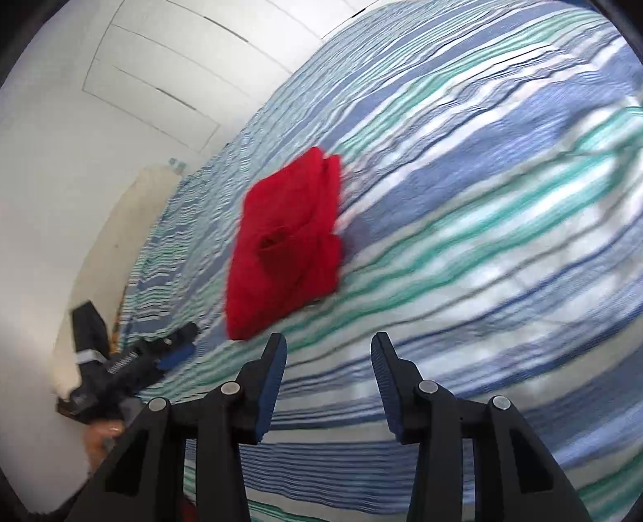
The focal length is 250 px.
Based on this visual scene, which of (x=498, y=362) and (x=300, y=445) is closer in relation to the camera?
(x=498, y=362)

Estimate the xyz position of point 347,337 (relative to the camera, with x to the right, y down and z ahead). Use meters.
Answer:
(0.020, 0.058, 0.185)

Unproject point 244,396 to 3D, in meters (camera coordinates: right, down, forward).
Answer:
(-0.027, 0.046, 0.075)

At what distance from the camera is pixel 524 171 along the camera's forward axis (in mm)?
131

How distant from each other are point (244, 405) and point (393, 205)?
0.19 metres

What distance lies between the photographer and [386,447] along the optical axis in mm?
120

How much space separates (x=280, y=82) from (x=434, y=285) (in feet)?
6.87

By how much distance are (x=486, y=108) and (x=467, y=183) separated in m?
0.10

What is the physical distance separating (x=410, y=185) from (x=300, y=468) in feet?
0.85

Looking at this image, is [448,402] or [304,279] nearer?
[448,402]

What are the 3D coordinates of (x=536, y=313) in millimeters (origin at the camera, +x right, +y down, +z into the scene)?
(114, 26, 97)

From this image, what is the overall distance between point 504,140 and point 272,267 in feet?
0.86

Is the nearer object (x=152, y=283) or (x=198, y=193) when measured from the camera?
(x=152, y=283)

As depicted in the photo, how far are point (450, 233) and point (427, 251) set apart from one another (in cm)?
2.2

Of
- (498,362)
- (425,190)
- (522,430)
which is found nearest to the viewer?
(522,430)

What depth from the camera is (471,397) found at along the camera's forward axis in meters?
0.10

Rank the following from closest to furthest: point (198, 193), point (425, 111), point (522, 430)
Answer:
point (522, 430) → point (425, 111) → point (198, 193)

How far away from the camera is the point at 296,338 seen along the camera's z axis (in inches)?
8.92

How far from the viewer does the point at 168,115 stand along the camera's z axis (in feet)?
5.69

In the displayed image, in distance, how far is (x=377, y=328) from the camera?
0.557 ft

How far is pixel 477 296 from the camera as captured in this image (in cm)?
12.8

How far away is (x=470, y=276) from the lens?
13.7 centimetres

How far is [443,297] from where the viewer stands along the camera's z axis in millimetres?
145
